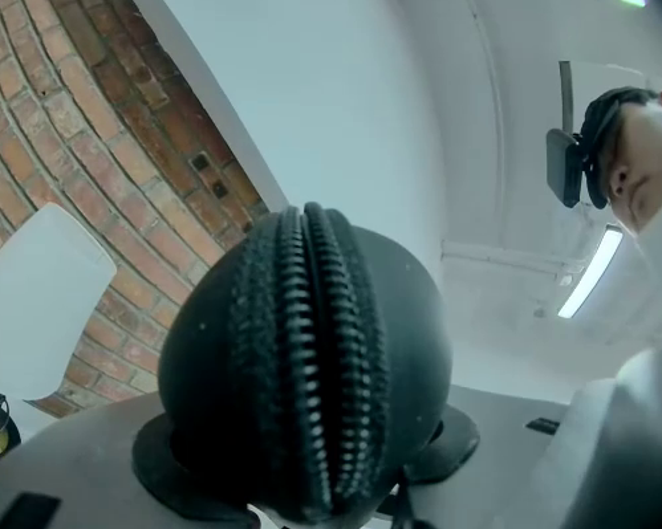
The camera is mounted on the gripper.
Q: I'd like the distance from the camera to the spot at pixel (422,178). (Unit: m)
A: 1.142 meters
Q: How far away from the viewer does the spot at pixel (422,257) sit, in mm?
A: 1368 millimeters
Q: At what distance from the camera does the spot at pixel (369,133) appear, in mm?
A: 615 millimeters
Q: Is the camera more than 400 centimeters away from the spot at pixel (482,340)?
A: No
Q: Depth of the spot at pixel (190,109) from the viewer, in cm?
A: 31.5 centimeters
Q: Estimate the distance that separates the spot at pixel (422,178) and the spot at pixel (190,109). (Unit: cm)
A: 120.0 centimeters
